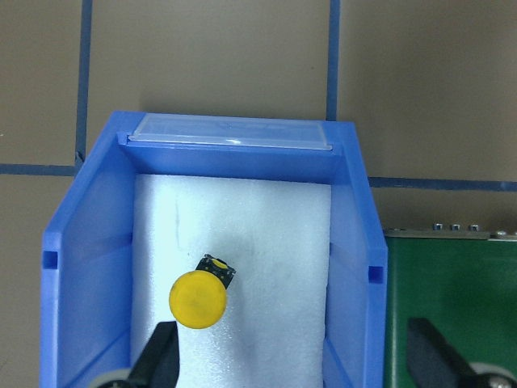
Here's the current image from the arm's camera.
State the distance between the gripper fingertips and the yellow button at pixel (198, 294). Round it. 10 cm.
